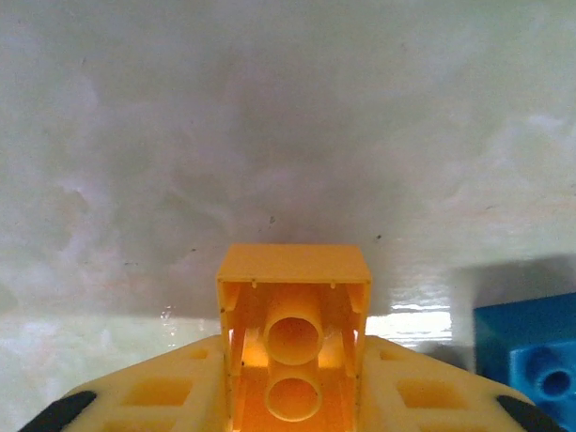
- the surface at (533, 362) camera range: 8.6cm
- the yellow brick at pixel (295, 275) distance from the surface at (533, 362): 6.1cm
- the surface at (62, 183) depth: 9.7cm
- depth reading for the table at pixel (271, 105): 9.1cm
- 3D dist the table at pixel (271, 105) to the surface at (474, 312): 8.0cm
